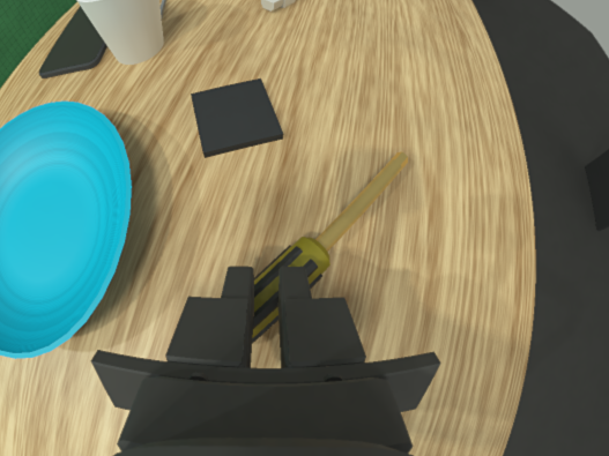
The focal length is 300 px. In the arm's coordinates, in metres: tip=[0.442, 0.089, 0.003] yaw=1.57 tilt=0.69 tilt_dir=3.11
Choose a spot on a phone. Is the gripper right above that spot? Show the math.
Phone: at (74, 49)
Going straight down, the gripper lands at: (265, 290)
Offset right in the image ≈ -0.190 m
Offset up in the image ≈ 0.213 m
Image right, in the arm's axes = (cos(yaw), sin(yaw)) = (cos(1.57), sin(1.57)) = (0.001, 1.000)
Image up, in the arm's axes = (-sin(yaw), cos(yaw)) = (-1.000, 0.001)
Move = offset right × image right + offset up × image up = -0.190 × (0.001, 1.000) + 0.213 × (-1.000, 0.001) = (-0.213, -0.190) m
New position = tip + move = (0.442, 0.089) + (-0.213, -0.190) = (0.229, -0.101) m
Distance to move = √((-0.213)² + (-0.190)²) = 0.285 m
Lined up (within 0.02 m)? 0.285 ≥ 0.02, so no
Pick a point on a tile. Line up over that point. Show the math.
Tile: at (235, 118)
Going straight down, the gripper lands at: (265, 290)
Offset right in the image ≈ -0.020 m
Offset up in the image ≈ 0.112 m
Image right, in the arm's axes = (cos(yaw), sin(yaw)) = (cos(1.57), sin(1.57)) = (0.001, 1.000)
Image up, in the arm's axes = (-sin(yaw), cos(yaw)) = (-1.000, 0.001)
Move = offset right × image right + offset up × image up = -0.020 × (0.001, 1.000) + 0.112 × (-1.000, 0.001) = (-0.112, -0.020) m
New position = tip + move = (0.442, 0.089) + (-0.112, -0.020) = (0.330, 0.069) m
Distance to move = √((-0.112)² + (-0.020)²) = 0.114 m
Lined up before the move (within 0.02 m)? 0.114 ≥ 0.02, so no
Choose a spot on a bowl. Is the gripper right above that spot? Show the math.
Bowl: at (37, 229)
Going straight down, the gripper lands at: (265, 290)
Offset right in the image ≈ -0.157 m
Offset up in the image ≈ 0.031 m
Image right, in the arm's axes = (cos(yaw), sin(yaw)) = (cos(1.57), sin(1.57)) = (0.001, 1.000)
Image up, in the arm's axes = (-sin(yaw), cos(yaw)) = (-1.000, 0.001)
Move = offset right × image right + offset up × image up = -0.157 × (0.001, 1.000) + 0.031 × (-1.000, 0.001) = (-0.031, -0.157) m
New position = tip + move = (0.442, 0.089) + (-0.031, -0.157) = (0.411, -0.068) m
Distance to move = √((-0.031)² + (-0.157)²) = 0.160 m
Lined up (within 0.02 m)? 0.160 ≥ 0.02, so no
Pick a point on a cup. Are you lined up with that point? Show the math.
Cup: at (126, 9)
Going straight down, the gripper lands at: (265, 290)
Offset right in the image ≈ -0.101 m
Offset up in the image ≈ 0.179 m
Image right, in the arm's axes = (cos(yaw), sin(yaw)) = (cos(1.57), sin(1.57)) = (0.001, 1.000)
Image up, in the arm's axes = (-sin(yaw), cos(yaw)) = (-1.000, 0.001)
Move = offset right × image right + offset up × image up = -0.101 × (0.001, 1.000) + 0.179 × (-1.000, 0.001) = (-0.179, -0.101) m
New position = tip + move = (0.442, 0.089) + (-0.179, -0.101) = (0.263, -0.012) m
Distance to move = √((-0.179)² + (-0.101)²) = 0.206 m
Lined up (within 0.02 m)? 0.206 ≥ 0.02, so no
